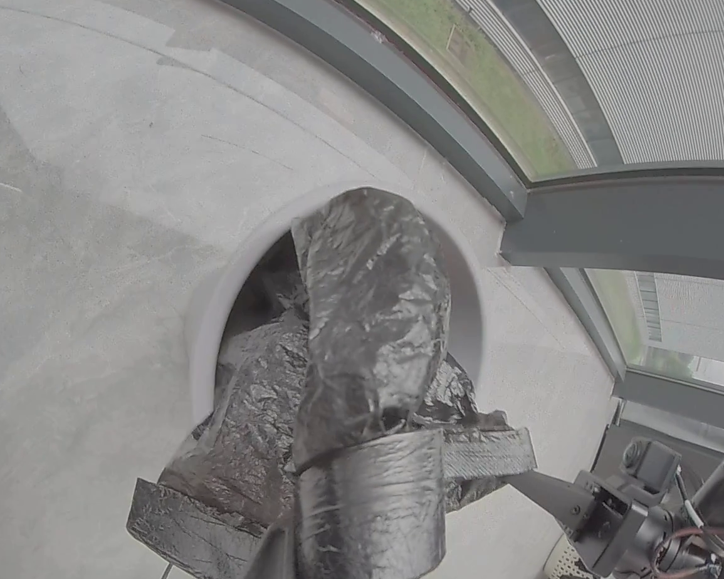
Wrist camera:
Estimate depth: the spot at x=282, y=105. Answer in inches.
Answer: Roughly 15.9 in.
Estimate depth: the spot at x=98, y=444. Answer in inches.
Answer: Roughly 10.2 in.
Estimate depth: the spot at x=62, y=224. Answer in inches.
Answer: Roughly 9.9 in.
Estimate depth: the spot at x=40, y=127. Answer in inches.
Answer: Roughly 9.1 in.
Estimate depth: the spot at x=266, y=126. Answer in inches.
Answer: Roughly 15.4 in.
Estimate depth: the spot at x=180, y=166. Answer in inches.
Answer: Roughly 13.0 in.
